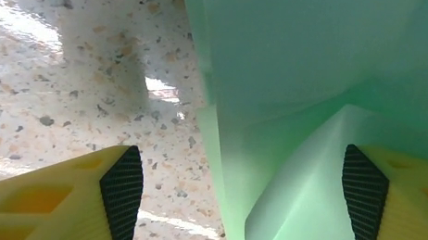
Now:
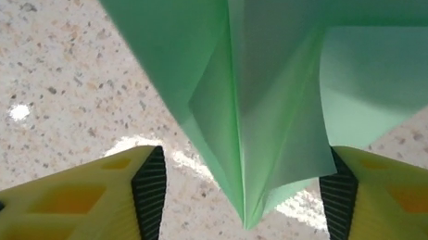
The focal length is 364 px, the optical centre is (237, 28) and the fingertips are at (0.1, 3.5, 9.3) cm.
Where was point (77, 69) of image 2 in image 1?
[108, 94]
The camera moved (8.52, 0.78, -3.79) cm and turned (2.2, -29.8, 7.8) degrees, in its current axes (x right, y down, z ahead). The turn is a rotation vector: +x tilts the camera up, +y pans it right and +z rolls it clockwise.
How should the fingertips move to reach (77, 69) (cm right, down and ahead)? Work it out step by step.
In image 1: (108, 94)
Lens distortion: small
With the camera's turn undone = (108, 94) rotated by (-2.2, 29.8, -7.8) degrees = (313, 110)
Parallax in x = 313 − 77 = 236 px
Pixels from centre = 313 − 237 = 76 px
Depth = (focal length × move right − pixels from centre × move ahead) ÷ parallax = (364 × 8.52 − 76 × (-3.79)) ÷ 236 = (3101.28 − (-288.04)) ÷ 236 = 3389.32 ÷ 236 = 14.4 cm
Right of the camera = (x − centre x) × depth ÷ focal length = (77 − 237) × 14.4 ÷ 364 = -6.3 cm
Down from the camera = (y − centre y) × depth ÷ focal length = (69 − 28) × 14.4 ÷ 364 = 1.6 cm
Offset = (right, down, depth) − fingertips = (-6.3, 1.6, 14.4) − (0.1, 3.5, 9.3) = (-6.4, -1.9, 5.1) cm
Between the fingers? no
